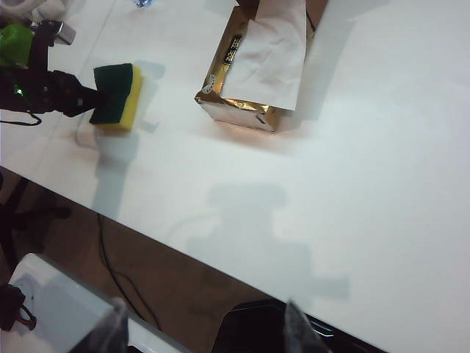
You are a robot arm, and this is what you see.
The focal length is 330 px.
The Euclidean distance from the gripper fingertips to the tissue box at pixel (250,114) is 30.4 cm.
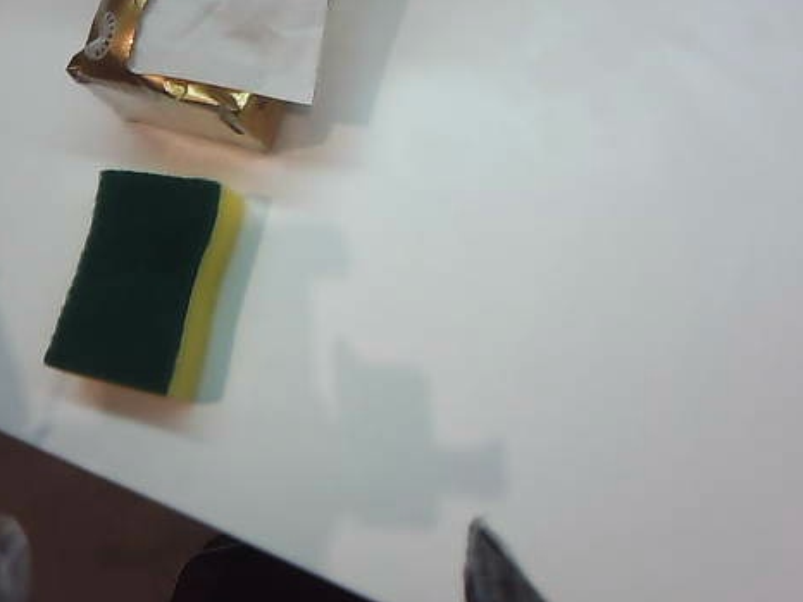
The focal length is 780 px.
The Euclidean distance from the gripper fingertips to the tissue box at pixel (193,106) is 28.4 cm.
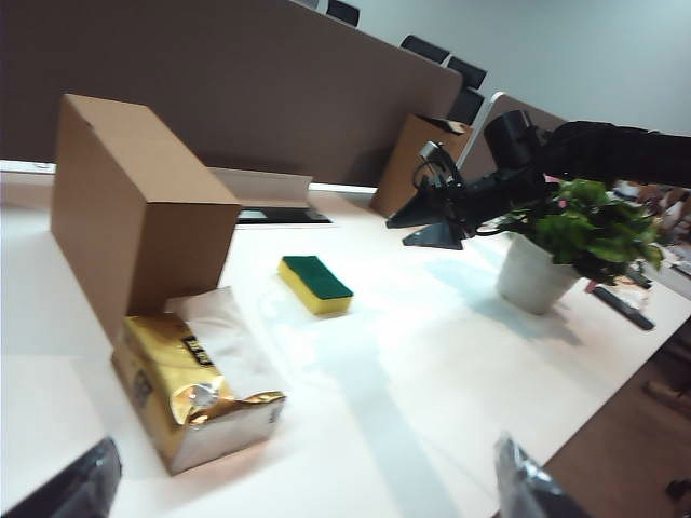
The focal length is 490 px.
The Euclidean distance from the gripper fingertips to the tissue box at pixel (195,421) is 32.0 cm.
